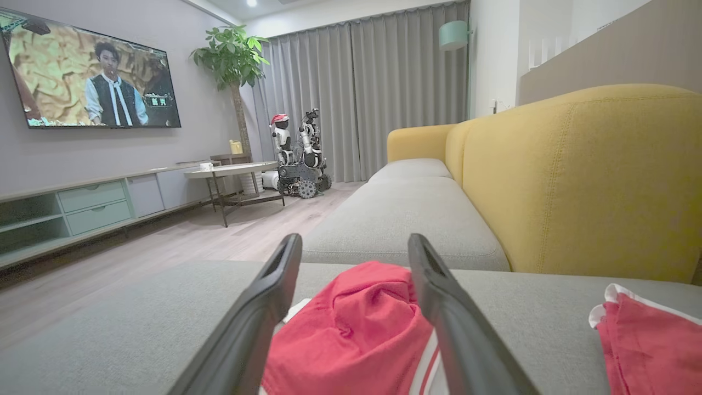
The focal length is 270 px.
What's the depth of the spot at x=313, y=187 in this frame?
Roughly 303.8 cm.
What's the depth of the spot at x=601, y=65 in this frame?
Roughly 79.8 cm.
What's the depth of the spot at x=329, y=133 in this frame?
Roughly 384.1 cm.
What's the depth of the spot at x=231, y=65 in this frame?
Roughly 307.4 cm.
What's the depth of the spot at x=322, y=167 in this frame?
Roughly 325.7 cm.
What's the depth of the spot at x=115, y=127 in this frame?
Roughly 206.4 cm.
